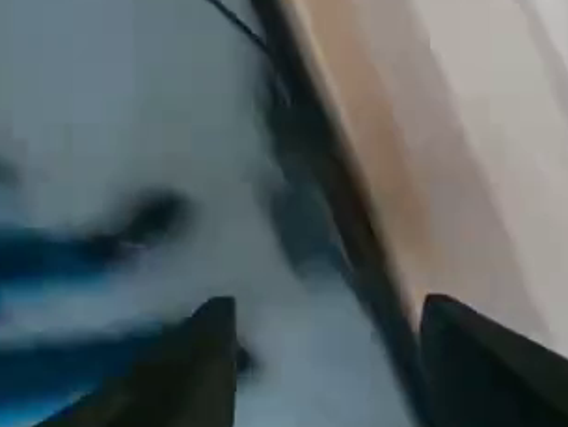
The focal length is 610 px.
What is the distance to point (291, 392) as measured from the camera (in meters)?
0.298

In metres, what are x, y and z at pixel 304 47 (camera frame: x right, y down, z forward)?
(0.009, -0.076, 0.278)

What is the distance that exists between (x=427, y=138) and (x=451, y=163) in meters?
0.015

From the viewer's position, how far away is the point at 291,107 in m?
0.283

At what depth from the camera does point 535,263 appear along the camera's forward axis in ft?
0.802

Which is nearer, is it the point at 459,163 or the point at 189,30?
the point at 459,163

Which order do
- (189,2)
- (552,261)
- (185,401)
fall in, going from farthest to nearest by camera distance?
(189,2), (552,261), (185,401)

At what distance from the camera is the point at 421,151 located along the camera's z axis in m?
0.260

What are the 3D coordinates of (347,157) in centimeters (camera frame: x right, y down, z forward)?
(2.9, -2.5, 27.4)

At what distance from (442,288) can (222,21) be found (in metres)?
0.163

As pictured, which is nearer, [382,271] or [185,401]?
[185,401]

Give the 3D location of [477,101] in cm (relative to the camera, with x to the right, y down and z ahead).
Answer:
(7.9, -4.6, 24.8)

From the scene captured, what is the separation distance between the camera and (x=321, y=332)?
0.288 meters

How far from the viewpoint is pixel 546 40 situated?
0.235 m

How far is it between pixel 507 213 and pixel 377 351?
0.278 feet

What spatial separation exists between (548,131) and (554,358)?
180 millimetres

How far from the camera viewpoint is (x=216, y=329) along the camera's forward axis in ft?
0.283

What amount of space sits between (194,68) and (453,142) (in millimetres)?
134

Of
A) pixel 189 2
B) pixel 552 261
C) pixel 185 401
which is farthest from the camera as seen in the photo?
pixel 189 2

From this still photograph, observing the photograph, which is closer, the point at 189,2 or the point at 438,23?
the point at 438,23

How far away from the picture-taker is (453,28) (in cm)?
25.0

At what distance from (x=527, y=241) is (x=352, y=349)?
0.092m

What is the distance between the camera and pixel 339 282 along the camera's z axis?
0.922ft
